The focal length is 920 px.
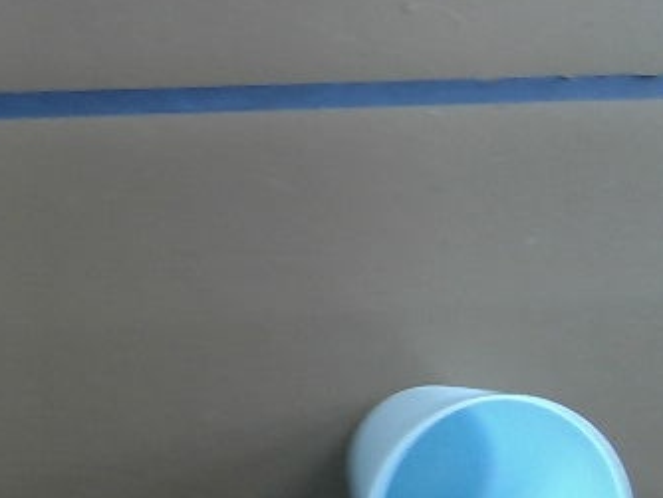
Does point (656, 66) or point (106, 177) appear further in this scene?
point (656, 66)

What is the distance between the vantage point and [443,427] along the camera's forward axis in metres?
0.351

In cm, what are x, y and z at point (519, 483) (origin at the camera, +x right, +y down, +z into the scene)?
(6.8, 8.6, 34.5)

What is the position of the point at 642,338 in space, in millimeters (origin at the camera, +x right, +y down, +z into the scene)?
(118, 34, 366)

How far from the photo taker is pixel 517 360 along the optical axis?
1.176ft

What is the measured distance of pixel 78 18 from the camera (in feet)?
1.091

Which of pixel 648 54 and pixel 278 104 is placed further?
pixel 648 54

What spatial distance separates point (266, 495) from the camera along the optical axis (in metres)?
0.342

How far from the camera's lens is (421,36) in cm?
35.4

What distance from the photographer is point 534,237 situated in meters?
0.360

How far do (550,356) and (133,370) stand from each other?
0.158 metres

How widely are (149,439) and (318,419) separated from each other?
63 mm

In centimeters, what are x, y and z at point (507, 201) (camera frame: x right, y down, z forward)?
(6.6, -1.8, 35.8)

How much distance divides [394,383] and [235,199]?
91mm

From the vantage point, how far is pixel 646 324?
36.7 cm

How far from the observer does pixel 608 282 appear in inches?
14.34

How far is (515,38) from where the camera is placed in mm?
359

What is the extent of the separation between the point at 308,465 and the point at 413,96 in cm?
14.4

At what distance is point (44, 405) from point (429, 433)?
14.3cm

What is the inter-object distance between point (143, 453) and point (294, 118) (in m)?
0.136

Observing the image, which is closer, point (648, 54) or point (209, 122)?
point (209, 122)
